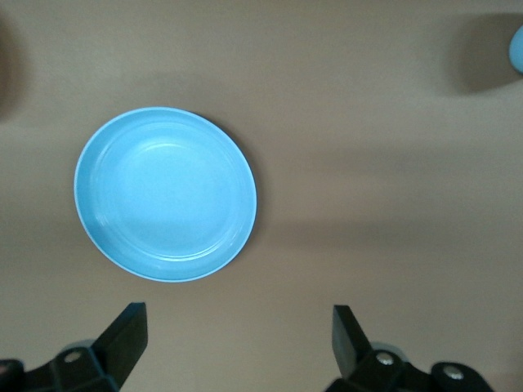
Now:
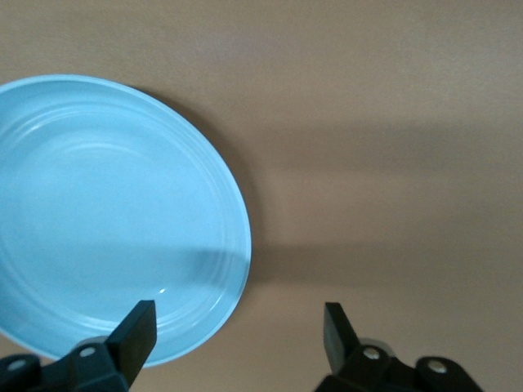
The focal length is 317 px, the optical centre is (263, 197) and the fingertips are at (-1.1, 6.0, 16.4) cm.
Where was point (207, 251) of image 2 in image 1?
[227, 218]
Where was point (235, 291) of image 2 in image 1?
[240, 243]
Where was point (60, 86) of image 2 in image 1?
[153, 112]
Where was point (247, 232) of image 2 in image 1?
[252, 205]
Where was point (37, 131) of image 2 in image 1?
[134, 137]
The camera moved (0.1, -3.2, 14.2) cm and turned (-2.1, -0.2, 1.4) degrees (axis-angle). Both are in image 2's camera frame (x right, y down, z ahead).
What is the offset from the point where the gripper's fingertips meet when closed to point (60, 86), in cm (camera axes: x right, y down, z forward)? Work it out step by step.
Same point in image 1: (153, 112)
Lens distortion: small
Corrected for the turn = (153, 112) rotated by (2.1, 0.2, -1.4) degrees = (151, 102)
Shift in x = 151 - 60 = 91 px
Pixels from centre = 151 - 263 = -112 px
Depth = (focal length · move right - pixels from centre · move ahead) / shift = (317 · 0.1 - (-112) · 14.2) / 91 = (31.7 - (-1590.4)) / 91 = 1622.1 / 91 = 17.8 cm
Right of the camera = (x - centre x) · depth / focal length = (60 - 263) · 17.8 / 317 = -11.4 cm
Down from the camera = (y - centre y) · depth / focal length = (86 - 197) · 17.8 / 317 = -6.2 cm
Offset = (right, down, depth) - fingertips = (-11.4, -6.2, 17.8) - (-1.1, 6.0, 16.4) = (-10.3, -12.2, 1.4) cm
Between the fingers? no
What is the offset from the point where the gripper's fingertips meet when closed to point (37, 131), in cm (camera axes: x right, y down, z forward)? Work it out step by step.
Same point in image 1: (134, 137)
Lens distortion: small
Corrected for the turn = (134, 137) rotated by (2.1, 0.2, -1.4) degrees = (133, 128)
Shift in x = 133 - 37 = 96 px
Pixels from centre = 133 - 263 = -130 px
Depth = (focal length · move right - pixels from centre · move ahead) / shift = (317 · 0.1 - (-130) · 14.2) / 96 = (31.7 - (-1846)) / 96 = 1877.7 / 96 = 19.6 cm
Right of the camera ≈ -14.2 cm
Down from the camera ≈ -4.2 cm
Offset = (right, down, depth) - fingertips = (-14.2, -4.2, 19.6) - (-1.1, 6.0, 16.4) = (-13.1, -10.2, 3.2) cm
Between the fingers? no
